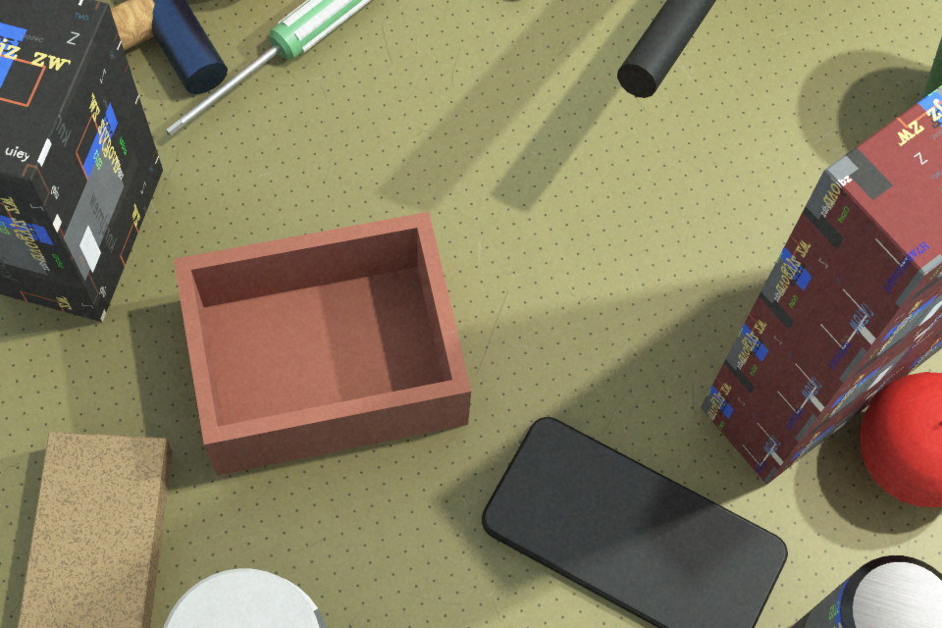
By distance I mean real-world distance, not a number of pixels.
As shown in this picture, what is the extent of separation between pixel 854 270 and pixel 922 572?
0.491 ft

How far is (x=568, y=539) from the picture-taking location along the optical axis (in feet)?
2.607

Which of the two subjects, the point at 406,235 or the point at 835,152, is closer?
the point at 406,235

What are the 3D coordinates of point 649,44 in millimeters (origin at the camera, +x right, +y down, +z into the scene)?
(90, -136, 776)

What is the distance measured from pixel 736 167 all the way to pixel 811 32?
0.344 ft

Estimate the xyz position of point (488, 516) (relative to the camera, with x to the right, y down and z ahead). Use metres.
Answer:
(0.009, 0.105, 0.798)

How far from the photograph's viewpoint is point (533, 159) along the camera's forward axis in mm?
887

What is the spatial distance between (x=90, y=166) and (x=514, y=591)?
0.302 meters

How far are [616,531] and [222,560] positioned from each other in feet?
0.668

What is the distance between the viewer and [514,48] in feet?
3.003

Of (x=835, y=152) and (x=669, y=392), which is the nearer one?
(x=669, y=392)

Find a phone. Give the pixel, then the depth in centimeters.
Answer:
[632, 533], 79.7 centimeters

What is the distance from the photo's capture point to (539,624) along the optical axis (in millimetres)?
786

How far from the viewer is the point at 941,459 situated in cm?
76.3

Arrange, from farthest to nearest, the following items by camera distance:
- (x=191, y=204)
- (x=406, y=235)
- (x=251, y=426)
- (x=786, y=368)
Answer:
(x=191, y=204) > (x=406, y=235) > (x=251, y=426) > (x=786, y=368)

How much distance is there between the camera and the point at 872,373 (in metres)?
0.717

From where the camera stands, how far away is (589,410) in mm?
830

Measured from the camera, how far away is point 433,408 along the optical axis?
78.7 cm
